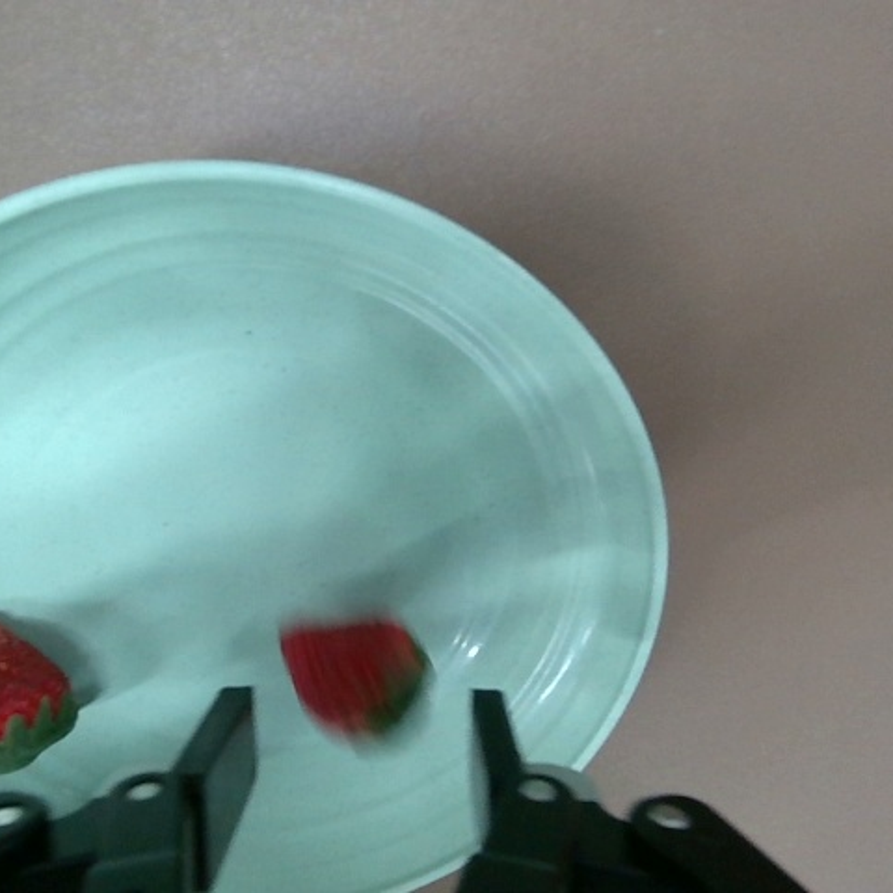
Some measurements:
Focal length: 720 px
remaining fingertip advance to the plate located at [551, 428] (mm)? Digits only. 12
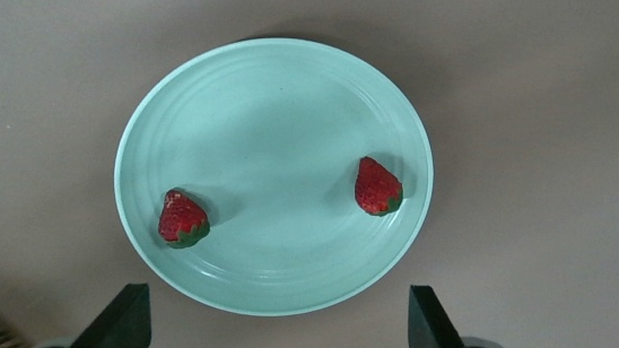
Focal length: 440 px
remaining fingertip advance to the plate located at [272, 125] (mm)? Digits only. 121
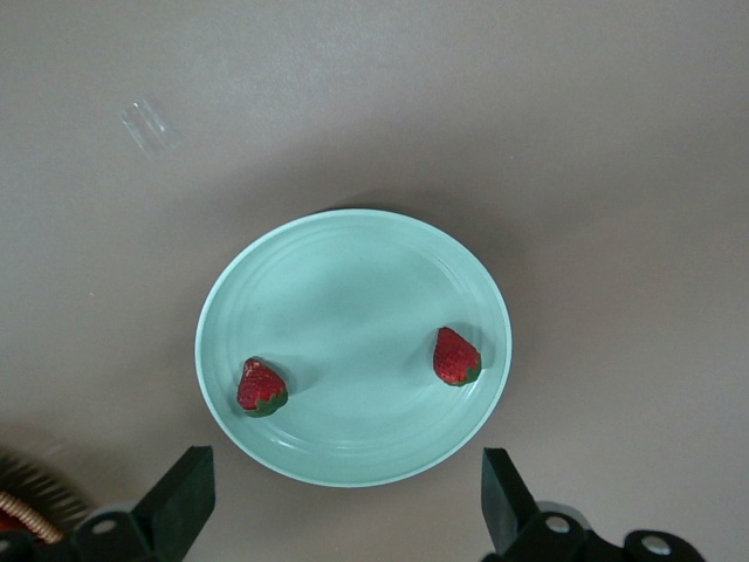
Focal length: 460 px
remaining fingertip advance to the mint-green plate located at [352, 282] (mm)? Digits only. 130
